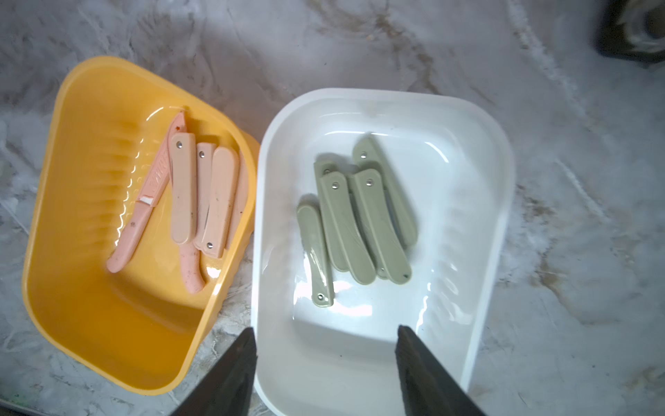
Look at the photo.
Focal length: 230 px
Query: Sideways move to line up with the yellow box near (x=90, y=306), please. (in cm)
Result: 24.8 centimeters to the left
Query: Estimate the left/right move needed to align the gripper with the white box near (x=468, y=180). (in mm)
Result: 116 millimeters to the right
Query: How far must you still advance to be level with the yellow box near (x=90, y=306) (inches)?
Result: 4.3 inches
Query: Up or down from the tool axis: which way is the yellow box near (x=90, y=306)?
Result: down
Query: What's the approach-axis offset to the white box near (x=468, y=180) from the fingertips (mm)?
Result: 124 millimeters
